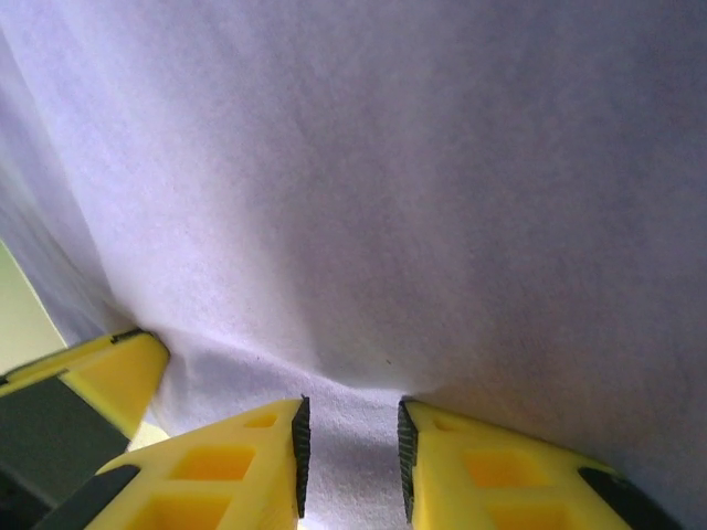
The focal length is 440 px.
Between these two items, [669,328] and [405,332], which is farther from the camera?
[405,332]

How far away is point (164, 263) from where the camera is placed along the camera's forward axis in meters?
0.156

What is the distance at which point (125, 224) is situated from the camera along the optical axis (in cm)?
16.5

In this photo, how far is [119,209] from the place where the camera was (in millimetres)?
163

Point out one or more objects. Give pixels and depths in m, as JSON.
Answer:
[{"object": "lavender cloth", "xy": [420, 199], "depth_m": 0.073}]

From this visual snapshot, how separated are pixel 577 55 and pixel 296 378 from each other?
0.351ft

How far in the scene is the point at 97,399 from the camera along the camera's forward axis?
16.0 centimetres

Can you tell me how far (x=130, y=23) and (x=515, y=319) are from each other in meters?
0.111

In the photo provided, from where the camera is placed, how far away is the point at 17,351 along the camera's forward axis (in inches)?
21.49

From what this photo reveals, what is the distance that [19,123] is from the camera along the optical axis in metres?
0.194

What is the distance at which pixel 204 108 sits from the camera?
101mm

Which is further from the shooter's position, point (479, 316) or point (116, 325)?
point (116, 325)

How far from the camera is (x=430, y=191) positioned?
0.071 m

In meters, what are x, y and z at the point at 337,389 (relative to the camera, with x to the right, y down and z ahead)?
(-0.004, 0.033, 0.115)

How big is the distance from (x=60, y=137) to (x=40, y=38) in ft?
0.126

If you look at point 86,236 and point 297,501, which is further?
point 86,236

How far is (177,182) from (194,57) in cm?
4.1

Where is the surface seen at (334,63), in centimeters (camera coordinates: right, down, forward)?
(-0.3, -3.3, 7.2)
